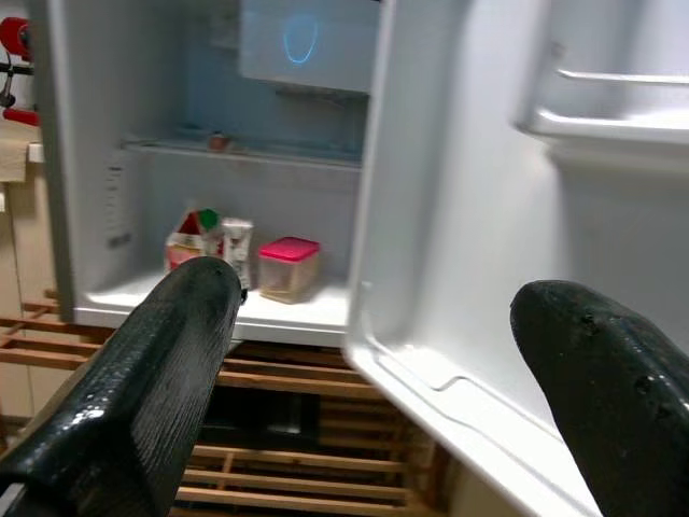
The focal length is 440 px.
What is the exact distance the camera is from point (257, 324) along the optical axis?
53.0 cm

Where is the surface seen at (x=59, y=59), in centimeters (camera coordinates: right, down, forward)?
(-29.4, -20.0, 44.3)

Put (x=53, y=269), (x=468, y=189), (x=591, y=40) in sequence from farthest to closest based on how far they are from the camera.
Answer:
1. (x=53, y=269)
2. (x=468, y=189)
3. (x=591, y=40)

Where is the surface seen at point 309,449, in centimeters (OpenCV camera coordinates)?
(-5.4, 28.6, 63.6)

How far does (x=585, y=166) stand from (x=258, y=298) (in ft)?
1.393

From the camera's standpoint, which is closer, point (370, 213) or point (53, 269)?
point (370, 213)

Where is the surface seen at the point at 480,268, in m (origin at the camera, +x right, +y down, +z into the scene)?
(0.106, 0.011, 0.342)

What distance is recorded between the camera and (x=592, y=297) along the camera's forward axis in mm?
82

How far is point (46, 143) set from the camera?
1.514ft

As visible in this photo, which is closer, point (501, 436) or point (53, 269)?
point (501, 436)

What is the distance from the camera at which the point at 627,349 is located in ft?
0.222

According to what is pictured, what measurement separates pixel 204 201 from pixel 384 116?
1.270 feet

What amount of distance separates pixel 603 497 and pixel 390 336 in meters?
0.334

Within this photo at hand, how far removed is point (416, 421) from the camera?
1.042 feet

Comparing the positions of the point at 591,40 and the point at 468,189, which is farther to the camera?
the point at 468,189

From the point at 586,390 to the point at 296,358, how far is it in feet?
1.598

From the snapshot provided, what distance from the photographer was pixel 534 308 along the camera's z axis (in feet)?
0.304

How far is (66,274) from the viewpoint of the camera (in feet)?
1.670

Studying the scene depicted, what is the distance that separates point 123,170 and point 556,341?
0.609 m

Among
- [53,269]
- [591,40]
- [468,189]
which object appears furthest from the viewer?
[53,269]

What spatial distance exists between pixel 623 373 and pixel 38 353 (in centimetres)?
56.8

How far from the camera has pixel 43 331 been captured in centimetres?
53.4

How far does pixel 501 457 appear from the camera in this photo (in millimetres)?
281
